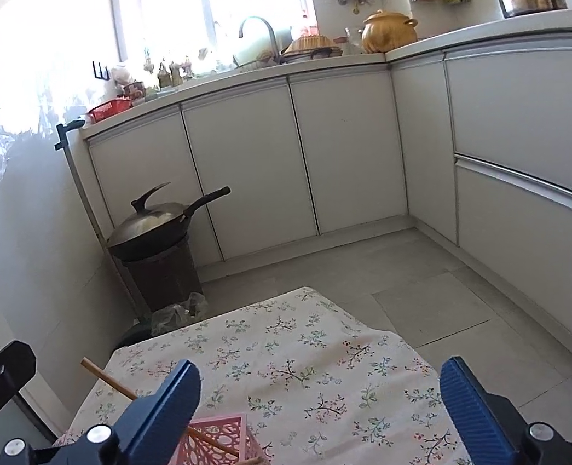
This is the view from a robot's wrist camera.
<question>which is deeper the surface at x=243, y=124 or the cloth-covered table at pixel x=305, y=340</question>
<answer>surface at x=243, y=124</answer>
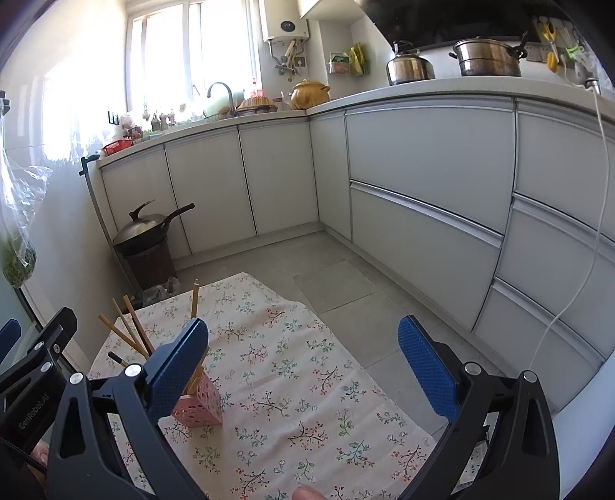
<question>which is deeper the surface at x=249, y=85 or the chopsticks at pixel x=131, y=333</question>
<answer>surface at x=249, y=85</answer>
